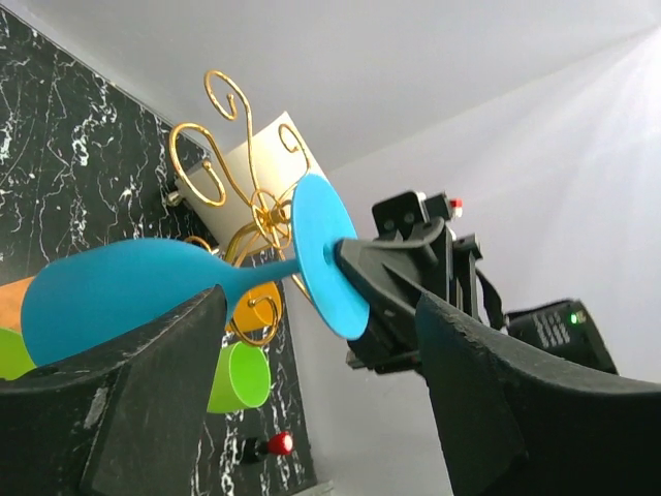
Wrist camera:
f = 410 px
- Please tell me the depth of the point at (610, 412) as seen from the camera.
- Approximately 4.9 centimetres.
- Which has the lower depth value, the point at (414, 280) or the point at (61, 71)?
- Should be the point at (414, 280).
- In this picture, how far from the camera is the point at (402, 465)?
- The camera is 80.6 centimetres from the point at (402, 465).
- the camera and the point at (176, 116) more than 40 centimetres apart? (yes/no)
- Yes
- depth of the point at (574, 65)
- Maybe 87.7 centimetres.
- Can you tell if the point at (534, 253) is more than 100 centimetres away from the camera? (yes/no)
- No
